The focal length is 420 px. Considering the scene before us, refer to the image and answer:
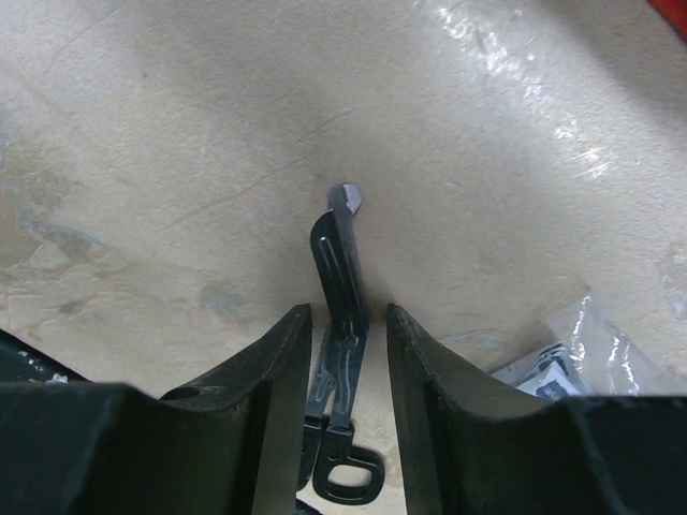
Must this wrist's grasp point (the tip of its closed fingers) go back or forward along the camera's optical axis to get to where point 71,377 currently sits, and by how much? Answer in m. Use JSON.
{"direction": "forward", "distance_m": 0.023}

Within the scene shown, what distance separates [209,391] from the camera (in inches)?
2.88

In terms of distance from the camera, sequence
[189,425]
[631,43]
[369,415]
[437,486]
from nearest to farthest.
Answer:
1. [189,425]
2. [437,486]
3. [631,43]
4. [369,415]

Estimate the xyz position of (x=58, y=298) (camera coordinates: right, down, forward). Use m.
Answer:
(-0.110, 0.013, 0.157)

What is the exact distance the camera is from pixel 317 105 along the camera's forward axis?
0.400 feet

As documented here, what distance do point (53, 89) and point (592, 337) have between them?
0.628 feet

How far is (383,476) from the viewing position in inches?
7.27

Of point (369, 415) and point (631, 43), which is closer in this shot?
point (631, 43)

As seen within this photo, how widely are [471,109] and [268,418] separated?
3.85 inches

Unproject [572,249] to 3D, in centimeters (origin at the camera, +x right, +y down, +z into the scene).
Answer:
(7.1, -0.5, 13.6)

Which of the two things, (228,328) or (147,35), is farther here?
(228,328)

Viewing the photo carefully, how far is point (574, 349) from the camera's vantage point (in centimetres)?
14.8

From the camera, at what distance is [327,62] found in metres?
0.12

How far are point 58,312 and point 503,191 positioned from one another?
0.17m

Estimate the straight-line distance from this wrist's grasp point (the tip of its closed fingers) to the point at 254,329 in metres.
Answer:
0.04

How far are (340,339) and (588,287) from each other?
0.285 feet

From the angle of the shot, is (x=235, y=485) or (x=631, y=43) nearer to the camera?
(x=235, y=485)

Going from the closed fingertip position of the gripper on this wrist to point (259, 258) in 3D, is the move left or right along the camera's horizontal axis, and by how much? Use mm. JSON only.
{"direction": "left", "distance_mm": 30}

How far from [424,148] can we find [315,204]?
3.8 centimetres

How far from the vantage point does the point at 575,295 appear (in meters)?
0.14

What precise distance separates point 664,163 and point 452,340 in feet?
0.28

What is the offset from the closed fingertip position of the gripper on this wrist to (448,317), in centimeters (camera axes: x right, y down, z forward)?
(3.5, 0.1, 0.0)

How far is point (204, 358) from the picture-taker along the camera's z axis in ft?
0.54

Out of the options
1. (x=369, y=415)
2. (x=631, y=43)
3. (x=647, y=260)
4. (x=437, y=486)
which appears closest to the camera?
(x=437, y=486)

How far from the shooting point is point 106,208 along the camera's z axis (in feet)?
0.46

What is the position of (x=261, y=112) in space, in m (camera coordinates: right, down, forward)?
(-0.027, -0.045, 0.124)

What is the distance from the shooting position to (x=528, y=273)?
0.14 meters
